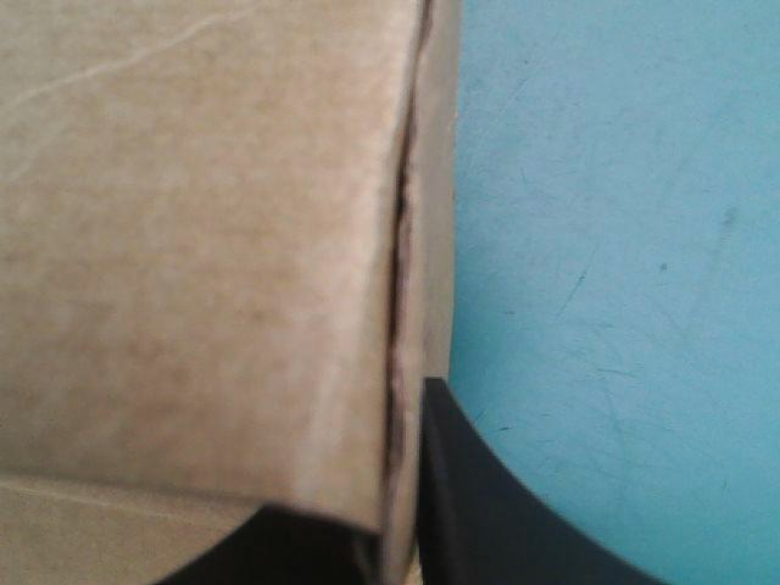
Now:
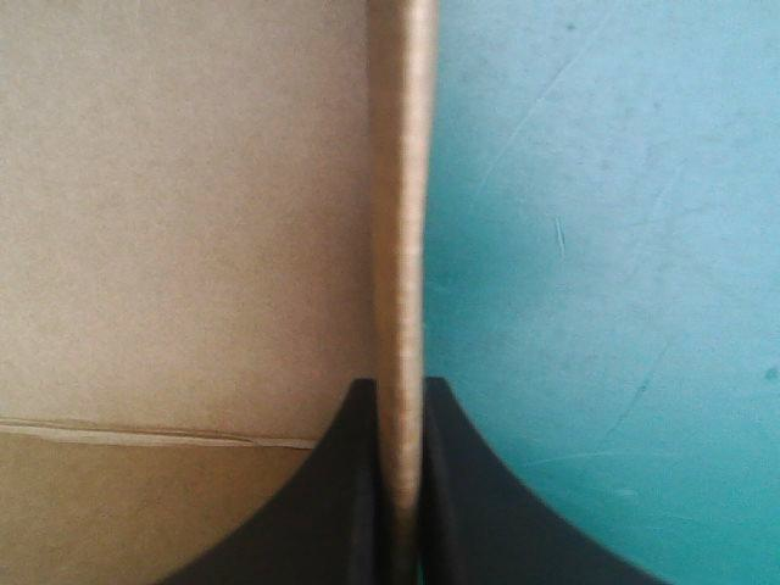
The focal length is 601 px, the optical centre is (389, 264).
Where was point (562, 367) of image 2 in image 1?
[532, 262]
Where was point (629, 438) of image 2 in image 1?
[577, 312]
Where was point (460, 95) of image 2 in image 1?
[468, 94]
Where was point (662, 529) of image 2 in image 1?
[604, 381]
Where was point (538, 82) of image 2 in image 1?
[512, 88]
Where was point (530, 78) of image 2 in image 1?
[508, 86]
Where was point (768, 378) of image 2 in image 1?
[662, 270]
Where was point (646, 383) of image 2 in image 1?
[585, 273]
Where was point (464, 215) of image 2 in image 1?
[470, 164]
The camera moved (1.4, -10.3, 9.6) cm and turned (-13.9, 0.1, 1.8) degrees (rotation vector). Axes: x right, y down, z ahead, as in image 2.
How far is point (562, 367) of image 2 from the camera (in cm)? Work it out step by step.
In image 1: (532, 262)
Lens distortion: small
Without the rotation = (532, 262) rotated by (13.9, -0.1, -1.8) degrees = (533, 108)
Shift in y = 108 − 367 = -259 px
Pixels from centre = 108 − 264 = -156 px
Depth = (focal length × move down − pixels from centre × move ahead) ÷ shift = (601 × (-10.3) − (-156) × 9.6) ÷ (-259) = (-6190.3 − (-1497.6)) ÷ (-259) = -4692.7 ÷ (-259) = 18.1 cm
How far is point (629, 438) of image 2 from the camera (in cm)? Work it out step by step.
In image 1: (577, 312)
Lens distortion: small
Without the rotation = (577, 312) rotated by (13.9, -0.1, -1.8) degrees = (577, 159)
Shift in y = 159 − 438 = -279 px
Pixels from centre = 159 − 264 = -105 px
Depth = (focal length × move down − pixels from centre × move ahead) ÷ shift = (601 × (-10.3) − (-105) × 9.6) ÷ (-279) = (-6190.3 − (-1008)) ÷ (-279) = -5182.3 ÷ (-279) = 18.6 cm
